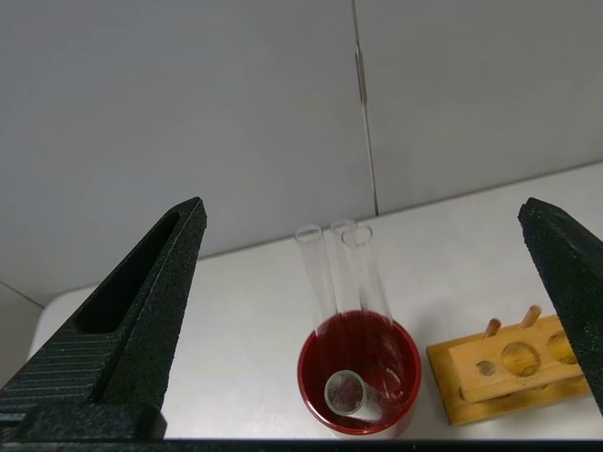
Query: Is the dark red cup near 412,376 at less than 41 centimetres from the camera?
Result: yes
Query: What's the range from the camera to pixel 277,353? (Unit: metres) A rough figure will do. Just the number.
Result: 0.38
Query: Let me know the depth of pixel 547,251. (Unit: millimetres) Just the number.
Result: 104
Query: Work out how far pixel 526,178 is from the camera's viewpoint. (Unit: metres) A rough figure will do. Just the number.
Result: 0.43
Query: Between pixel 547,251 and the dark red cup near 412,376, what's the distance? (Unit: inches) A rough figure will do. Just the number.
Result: 7
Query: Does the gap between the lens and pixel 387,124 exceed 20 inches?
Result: no
